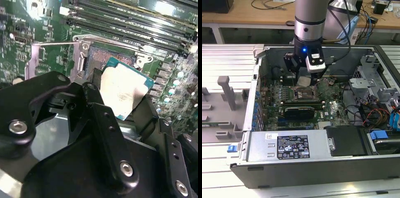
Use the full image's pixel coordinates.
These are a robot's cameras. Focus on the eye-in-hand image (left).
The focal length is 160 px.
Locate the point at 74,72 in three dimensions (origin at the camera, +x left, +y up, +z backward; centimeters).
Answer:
(3.1, 3.4, -21.1)

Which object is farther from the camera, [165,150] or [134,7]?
[134,7]

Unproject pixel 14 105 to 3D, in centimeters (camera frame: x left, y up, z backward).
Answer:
(3.6, -0.3, -7.0)

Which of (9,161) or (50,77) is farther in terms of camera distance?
(50,77)

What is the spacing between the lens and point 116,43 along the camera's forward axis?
7.80 inches

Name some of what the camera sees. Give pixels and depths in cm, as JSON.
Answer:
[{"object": "cpu", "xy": [122, 86], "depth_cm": 14.0}]

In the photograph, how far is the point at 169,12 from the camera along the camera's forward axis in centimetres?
17.6

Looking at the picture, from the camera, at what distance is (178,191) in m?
0.063

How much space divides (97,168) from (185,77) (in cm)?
20.2

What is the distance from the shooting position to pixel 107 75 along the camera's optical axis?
0.446ft

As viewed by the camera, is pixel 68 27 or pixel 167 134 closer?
pixel 167 134

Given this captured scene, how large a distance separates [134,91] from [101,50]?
85 mm

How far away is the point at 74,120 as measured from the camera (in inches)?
4.18

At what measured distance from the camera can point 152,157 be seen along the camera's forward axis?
0.277ft

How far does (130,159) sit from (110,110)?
0.107ft

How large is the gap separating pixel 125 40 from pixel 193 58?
92 mm

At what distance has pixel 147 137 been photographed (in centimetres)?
11.6

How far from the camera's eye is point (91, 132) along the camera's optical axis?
83 millimetres
